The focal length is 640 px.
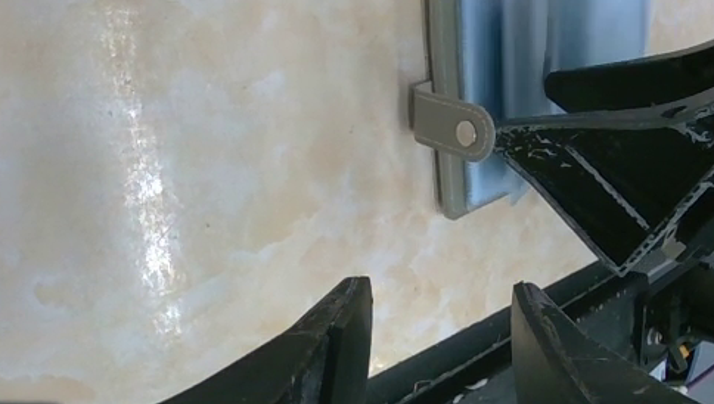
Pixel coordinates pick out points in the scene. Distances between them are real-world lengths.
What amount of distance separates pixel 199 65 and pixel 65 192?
5.3 cm

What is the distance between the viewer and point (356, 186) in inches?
9.98

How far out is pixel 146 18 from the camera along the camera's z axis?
7.47 inches

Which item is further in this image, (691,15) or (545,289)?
(691,15)

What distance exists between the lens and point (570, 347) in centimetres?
9.6

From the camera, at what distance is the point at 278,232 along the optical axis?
232 mm

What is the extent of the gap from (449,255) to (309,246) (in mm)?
84

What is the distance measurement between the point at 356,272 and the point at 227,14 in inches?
4.36

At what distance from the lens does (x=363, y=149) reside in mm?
253

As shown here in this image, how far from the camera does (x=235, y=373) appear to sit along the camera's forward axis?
3.61 inches

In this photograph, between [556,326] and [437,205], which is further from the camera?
[437,205]

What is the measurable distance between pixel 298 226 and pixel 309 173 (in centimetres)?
2.0

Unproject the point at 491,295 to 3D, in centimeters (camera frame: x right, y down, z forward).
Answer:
(7.2, 4.9, 33.0)

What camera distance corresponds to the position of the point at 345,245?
0.255 metres

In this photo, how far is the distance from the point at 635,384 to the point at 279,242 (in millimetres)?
165

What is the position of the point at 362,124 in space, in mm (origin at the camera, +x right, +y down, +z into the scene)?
(3, -30, 250)

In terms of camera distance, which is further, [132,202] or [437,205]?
[437,205]

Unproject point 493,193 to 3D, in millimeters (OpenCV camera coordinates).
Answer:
(64, -4, 291)

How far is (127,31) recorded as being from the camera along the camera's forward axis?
0.187m

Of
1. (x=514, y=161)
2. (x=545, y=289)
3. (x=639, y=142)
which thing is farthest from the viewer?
(x=545, y=289)

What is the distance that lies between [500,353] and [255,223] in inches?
7.30

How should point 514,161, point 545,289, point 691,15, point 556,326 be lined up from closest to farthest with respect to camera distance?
point 556,326 < point 514,161 < point 545,289 < point 691,15

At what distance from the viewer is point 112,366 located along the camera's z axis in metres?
0.200
